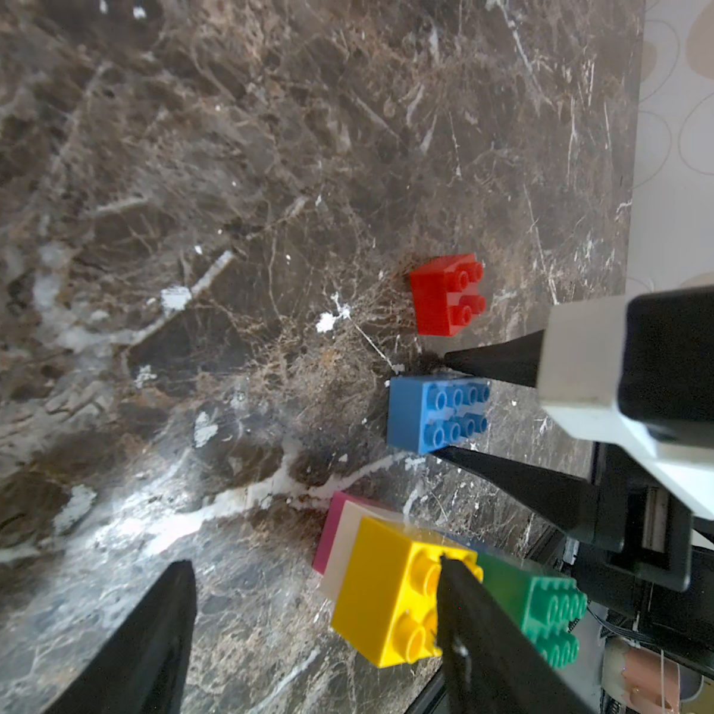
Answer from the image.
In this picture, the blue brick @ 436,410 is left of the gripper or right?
Right

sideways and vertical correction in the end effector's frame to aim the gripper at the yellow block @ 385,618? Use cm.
Right by 2.0cm, then down by 2.2cm

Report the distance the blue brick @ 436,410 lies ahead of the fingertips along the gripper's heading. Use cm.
About 9.8cm

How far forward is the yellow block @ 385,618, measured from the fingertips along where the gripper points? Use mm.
About 6mm

